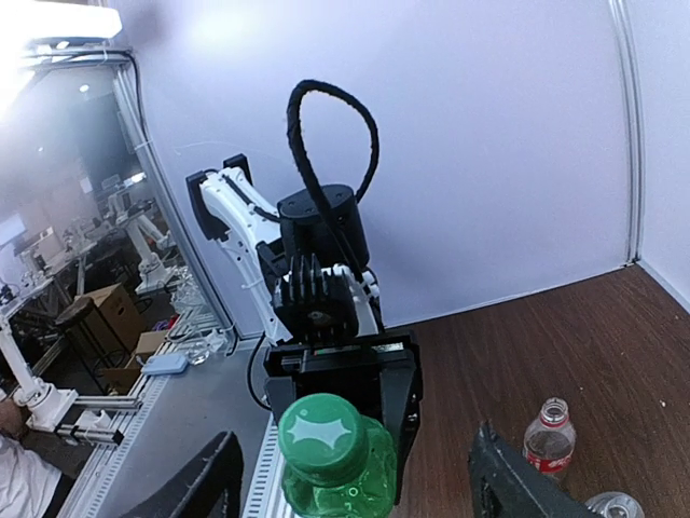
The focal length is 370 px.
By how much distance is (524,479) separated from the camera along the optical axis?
0.062 metres

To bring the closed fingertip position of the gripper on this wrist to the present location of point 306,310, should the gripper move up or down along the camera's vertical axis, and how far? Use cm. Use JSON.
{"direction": "up", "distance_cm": 2.9}

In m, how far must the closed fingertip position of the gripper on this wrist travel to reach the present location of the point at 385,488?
0.055

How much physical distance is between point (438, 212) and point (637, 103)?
0.501m

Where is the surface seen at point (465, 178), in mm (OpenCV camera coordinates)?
(221, -150, 670)

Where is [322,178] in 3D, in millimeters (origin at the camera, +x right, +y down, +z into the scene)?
(-52, -148, 684)

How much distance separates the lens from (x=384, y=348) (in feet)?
0.740

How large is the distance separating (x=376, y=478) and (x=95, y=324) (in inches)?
106.11

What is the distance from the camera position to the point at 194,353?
0.849m

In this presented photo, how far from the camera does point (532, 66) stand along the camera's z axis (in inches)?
22.14

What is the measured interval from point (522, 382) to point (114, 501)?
77.8cm

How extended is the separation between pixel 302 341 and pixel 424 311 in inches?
24.51

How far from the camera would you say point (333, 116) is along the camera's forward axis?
2.070 feet

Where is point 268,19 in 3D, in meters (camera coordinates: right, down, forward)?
(-0.146, -0.427, 0.555)

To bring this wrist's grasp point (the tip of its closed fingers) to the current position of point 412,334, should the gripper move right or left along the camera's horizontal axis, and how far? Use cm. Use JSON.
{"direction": "right", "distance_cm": 3.8}

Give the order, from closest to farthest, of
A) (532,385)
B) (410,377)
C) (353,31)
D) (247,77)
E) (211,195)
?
(410,377)
(211,195)
(532,385)
(353,31)
(247,77)

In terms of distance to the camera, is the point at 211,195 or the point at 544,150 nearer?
the point at 211,195

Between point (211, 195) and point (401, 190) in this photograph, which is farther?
point (401, 190)

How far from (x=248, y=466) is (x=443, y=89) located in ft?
2.428

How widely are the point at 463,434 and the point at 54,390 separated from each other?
1.025 metres

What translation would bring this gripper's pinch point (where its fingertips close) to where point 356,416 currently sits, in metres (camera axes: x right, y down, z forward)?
(0.000, -0.002, 0.021)

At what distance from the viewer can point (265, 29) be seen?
0.563m

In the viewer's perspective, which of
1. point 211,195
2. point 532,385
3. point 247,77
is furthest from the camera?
point 247,77

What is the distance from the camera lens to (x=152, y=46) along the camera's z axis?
574mm

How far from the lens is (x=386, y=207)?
0.701 metres

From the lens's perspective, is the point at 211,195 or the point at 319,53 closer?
the point at 211,195

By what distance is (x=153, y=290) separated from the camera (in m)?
1.308
